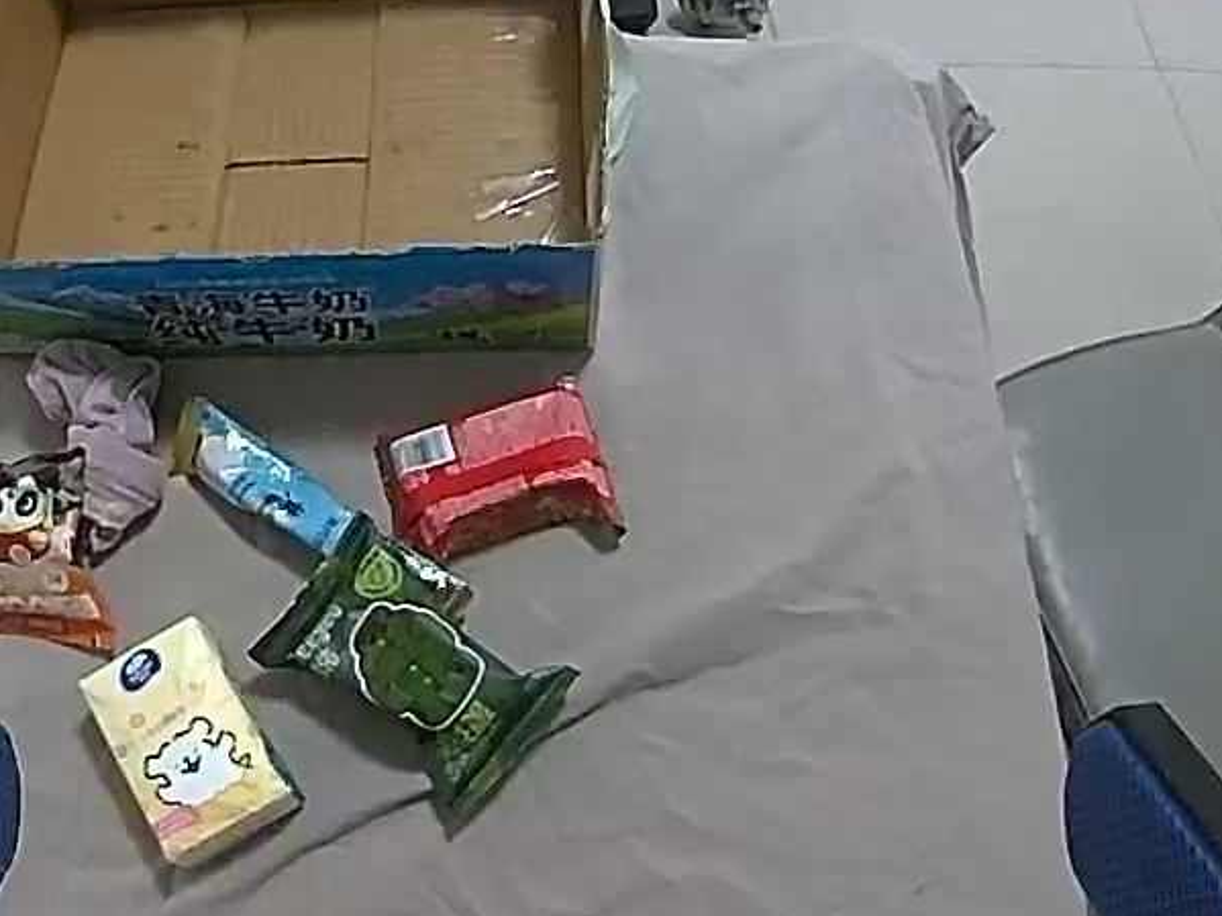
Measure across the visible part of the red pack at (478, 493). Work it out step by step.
True size ≈ 10.0 cm
Edge pixels: (390, 523), (600, 454)
Size in the image = sqrt((600 - 390)^2 + (523 - 454)^2) = 221 px
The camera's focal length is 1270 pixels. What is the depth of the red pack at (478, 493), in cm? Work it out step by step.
Distance from the camera = focal length * true size / size in the image = 1270 * 10.0 / 221 = 57.5 cm
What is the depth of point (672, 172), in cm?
67.5
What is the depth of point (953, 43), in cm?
165.1
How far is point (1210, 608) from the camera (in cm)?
83.4
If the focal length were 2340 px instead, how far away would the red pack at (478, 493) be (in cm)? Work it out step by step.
Distance from the camera = focal length * true size / size in the image = 2340 * 10.0 / 221 = 105.9 cm
